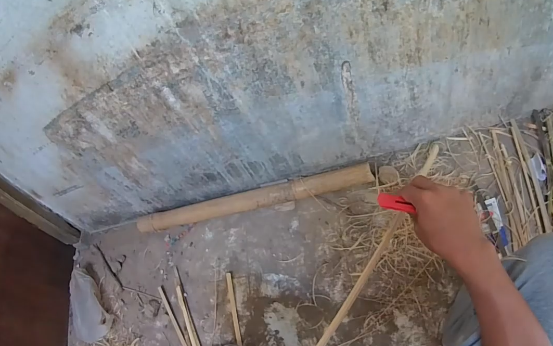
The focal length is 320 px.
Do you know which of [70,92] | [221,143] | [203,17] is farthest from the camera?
[221,143]

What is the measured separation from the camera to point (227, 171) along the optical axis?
1.000 meters

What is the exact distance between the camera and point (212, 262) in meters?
0.986

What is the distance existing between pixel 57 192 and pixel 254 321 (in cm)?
83.7

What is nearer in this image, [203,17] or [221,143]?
[203,17]

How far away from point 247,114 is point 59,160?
63.9 cm

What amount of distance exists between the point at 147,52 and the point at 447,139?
88.4cm

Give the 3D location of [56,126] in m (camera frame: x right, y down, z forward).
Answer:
(-0.627, -0.135, 0.751)

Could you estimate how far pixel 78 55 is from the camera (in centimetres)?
60.0

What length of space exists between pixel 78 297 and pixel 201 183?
688 mm

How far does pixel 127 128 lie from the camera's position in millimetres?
804

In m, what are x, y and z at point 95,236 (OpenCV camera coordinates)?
(-0.806, 0.273, 1.239)

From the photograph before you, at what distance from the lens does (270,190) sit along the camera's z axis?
0.993 m

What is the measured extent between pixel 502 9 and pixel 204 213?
41.08 inches

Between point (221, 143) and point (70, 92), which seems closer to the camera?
point (70, 92)

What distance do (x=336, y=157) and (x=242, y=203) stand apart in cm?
32.4

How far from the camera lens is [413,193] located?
14.95 inches

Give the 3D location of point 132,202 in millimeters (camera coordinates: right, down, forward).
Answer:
(-523, 103, 1076)

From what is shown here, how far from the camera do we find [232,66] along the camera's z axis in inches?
27.27

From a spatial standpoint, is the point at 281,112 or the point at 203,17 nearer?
the point at 203,17

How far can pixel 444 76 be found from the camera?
2.413ft

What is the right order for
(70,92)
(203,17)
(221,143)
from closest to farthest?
(203,17), (70,92), (221,143)

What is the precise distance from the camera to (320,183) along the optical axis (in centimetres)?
95.6
